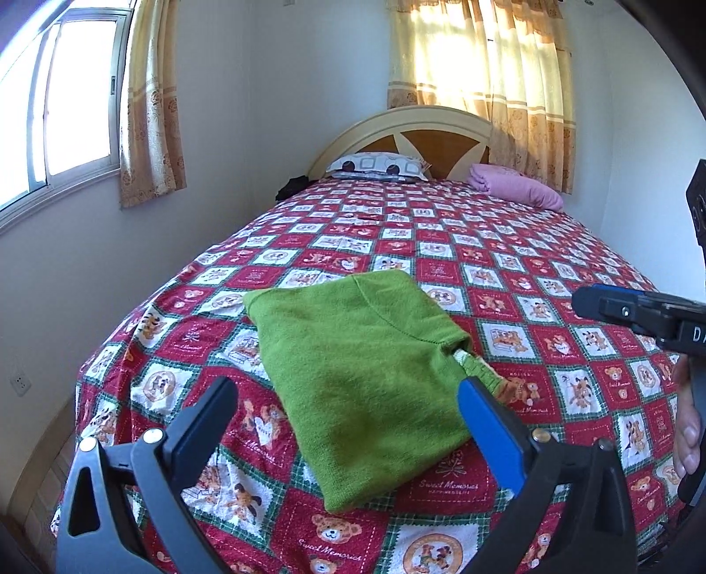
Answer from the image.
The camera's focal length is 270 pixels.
<question>Distance of the pink folded blanket @ (516,185) from the lens? Answer in inches. If it isn't there, say "unknown".</question>
<answer>Around 45.8 inches</answer>
<question>Give a pixel on a small green knitted garment, and its distance along the optical axis in inches. If it isn't there, say "unknown".</question>
<answer>(361,375), 9.0 inches</answer>
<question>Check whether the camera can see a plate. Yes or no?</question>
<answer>No</answer>
